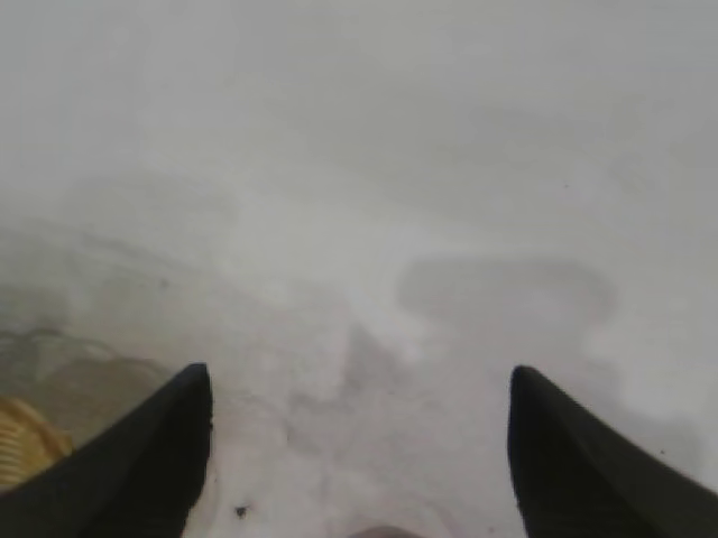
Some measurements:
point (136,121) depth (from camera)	32.8 centimetres.
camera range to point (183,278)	30.4 centimetres.
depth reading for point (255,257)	29.6 centimetres.
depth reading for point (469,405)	25.8 centimetres.
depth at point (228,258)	30.0 centimetres.
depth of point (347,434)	27.0 centimetres.
